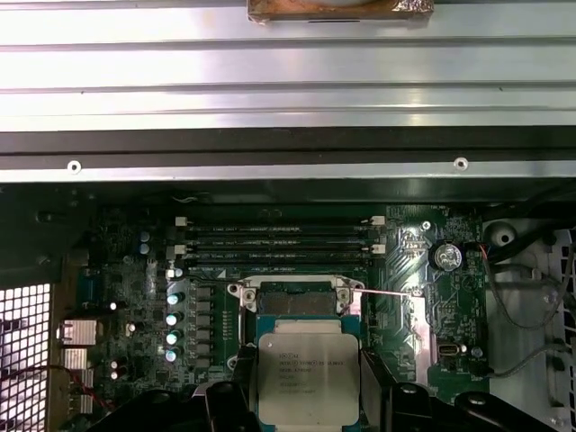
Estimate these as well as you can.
(1) Report the depth value at the cpu at pixel (308, 373). Measure in mm. Roughly is fine.
Solution: 147mm
(2) Depth of the surface at (366, 20) minus depth of the surface at (337, 319) in mm? Roughly is fine.
Solution: 150mm
(3) From where this photo was taken, how far away is the surface at (283, 418) in mm? Roughly is fine.
Solution: 146mm
(4) Is the gap between the camera and the surface at (245, 87) smaller than 200mm? (Y/N)
Solution: N
(5) So how far away from us is the surface at (175, 28) in this picture in mm? Roughly is fine.
Solution: 308mm
(6) Estimate how far from the lens the surface at (29, 103) is. Measure in mm. Roughly is fine.
Solution: 305mm
(7) Check whether the distance from the camera to the surface at (256, 312) exceeds 600mm. (Y/N)
Solution: N
